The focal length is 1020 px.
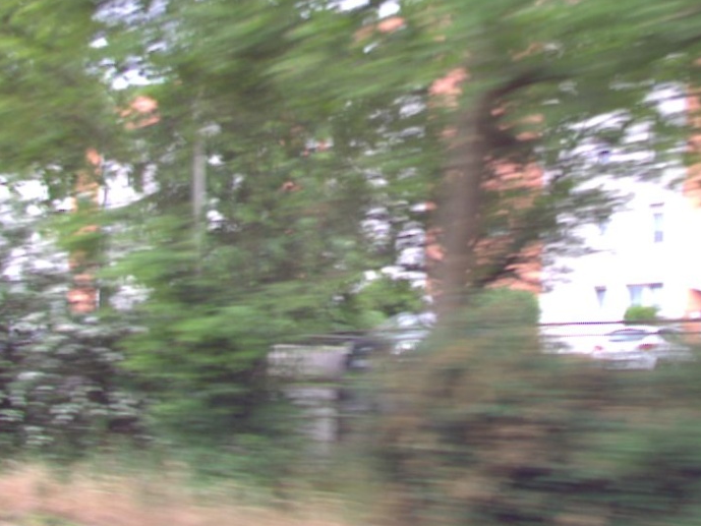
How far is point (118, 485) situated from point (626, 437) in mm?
4796

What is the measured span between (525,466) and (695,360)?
3.81ft

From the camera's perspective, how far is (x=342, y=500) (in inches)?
348

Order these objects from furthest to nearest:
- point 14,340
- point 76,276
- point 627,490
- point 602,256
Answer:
1. point 602,256
2. point 14,340
3. point 76,276
4. point 627,490

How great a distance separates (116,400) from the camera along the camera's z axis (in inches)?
410

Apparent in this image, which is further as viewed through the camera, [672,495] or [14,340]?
[14,340]

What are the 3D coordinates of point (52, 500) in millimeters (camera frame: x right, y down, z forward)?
(-2538, 1975, 8645)

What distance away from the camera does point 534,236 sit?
1258 cm

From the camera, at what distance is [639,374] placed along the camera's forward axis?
587 cm

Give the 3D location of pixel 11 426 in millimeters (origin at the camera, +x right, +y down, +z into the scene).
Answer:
(-3515, 1665, 10607)

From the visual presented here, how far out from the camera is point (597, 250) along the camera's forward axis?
1301 cm

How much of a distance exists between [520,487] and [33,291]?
276 inches

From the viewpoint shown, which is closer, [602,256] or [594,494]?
[594,494]

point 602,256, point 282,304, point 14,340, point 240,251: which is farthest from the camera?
point 602,256

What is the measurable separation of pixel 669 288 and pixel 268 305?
91.9ft

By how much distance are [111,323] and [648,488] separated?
7.00 metres

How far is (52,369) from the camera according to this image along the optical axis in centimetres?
1054

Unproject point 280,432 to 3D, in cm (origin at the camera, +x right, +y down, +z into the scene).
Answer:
(-56, 134, 818)

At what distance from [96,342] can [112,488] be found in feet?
6.96

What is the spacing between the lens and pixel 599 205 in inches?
478

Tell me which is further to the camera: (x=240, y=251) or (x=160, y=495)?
(x=160, y=495)

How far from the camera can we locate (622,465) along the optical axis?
18.1ft

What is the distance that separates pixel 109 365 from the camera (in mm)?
10311
